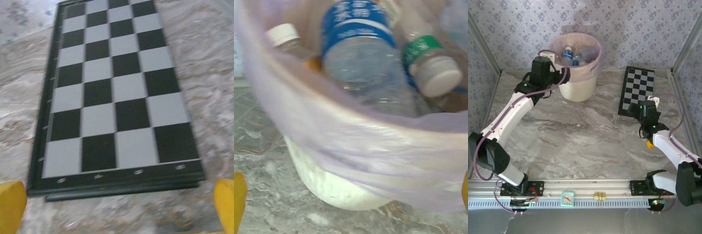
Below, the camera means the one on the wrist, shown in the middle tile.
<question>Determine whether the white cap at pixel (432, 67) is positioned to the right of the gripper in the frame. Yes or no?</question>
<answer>yes</answer>
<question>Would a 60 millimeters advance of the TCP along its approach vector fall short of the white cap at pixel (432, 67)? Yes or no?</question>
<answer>yes</answer>
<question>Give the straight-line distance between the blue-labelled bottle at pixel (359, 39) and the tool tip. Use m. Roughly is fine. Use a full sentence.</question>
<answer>Measured at the fingertips, my distance to the blue-labelled bottle at pixel (359, 39) is 0.11 meters.</answer>
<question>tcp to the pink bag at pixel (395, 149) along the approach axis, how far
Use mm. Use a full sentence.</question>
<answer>The along-axis distance from the fingertips to the pink bag at pixel (395, 149) works out to 35 millimeters.</answer>
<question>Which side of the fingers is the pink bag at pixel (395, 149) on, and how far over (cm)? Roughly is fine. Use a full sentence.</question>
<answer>The lateral shift required before the jaws line up with the pink bag at pixel (395, 149) is 2 centimeters to the right.</answer>
